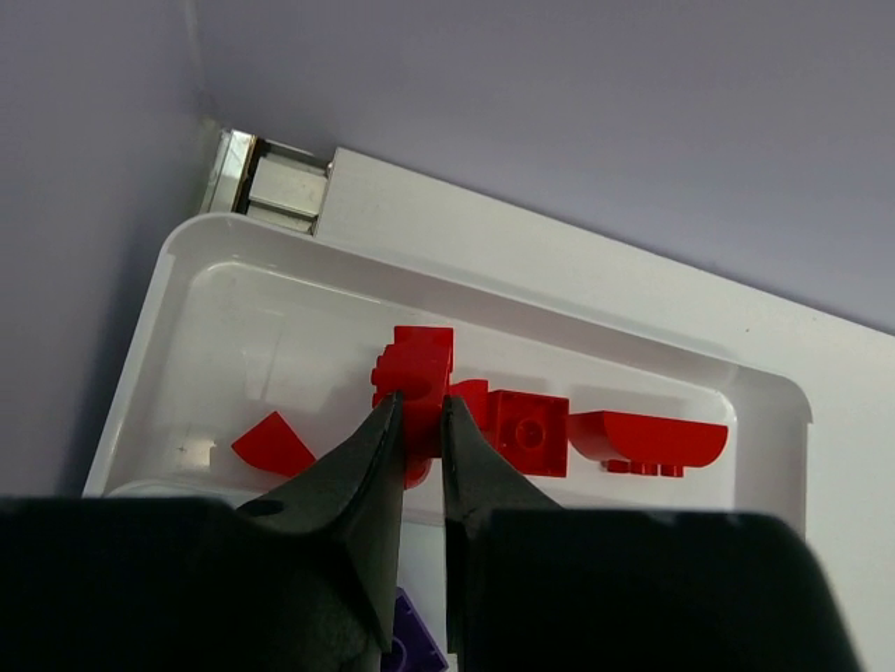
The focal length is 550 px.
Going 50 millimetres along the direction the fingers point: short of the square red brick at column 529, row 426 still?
no
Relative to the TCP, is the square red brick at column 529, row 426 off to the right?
yes
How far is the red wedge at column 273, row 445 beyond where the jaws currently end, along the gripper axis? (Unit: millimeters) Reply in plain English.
Around 15 millimetres to go.
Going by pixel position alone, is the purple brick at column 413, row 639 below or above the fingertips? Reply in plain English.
In the frame, the purple brick at column 413, row 639 is below the fingertips.
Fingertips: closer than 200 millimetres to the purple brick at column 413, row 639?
yes
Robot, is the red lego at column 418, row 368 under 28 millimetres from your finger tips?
yes
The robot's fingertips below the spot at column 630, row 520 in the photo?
No.
